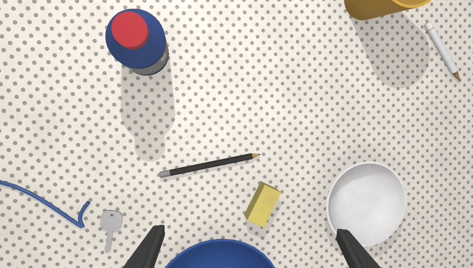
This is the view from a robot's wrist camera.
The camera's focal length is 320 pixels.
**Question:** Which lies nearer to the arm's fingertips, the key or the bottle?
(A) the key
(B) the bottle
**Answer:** (B) the bottle

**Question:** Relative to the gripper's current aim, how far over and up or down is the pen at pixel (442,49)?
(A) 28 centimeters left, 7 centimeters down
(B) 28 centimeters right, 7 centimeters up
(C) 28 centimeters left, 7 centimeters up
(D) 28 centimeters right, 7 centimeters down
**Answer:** (B) 28 centimeters right, 7 centimeters up

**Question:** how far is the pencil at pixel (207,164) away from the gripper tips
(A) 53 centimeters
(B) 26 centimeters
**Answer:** (B) 26 centimeters

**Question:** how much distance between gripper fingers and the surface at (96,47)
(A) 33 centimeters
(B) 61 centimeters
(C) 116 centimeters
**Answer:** (A) 33 centimeters

